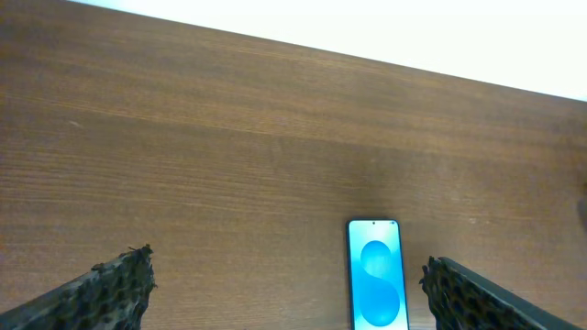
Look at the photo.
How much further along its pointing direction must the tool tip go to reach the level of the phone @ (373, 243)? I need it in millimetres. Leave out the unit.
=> 234
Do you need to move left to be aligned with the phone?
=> No
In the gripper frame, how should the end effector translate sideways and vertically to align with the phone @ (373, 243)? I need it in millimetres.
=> right 104, down 190
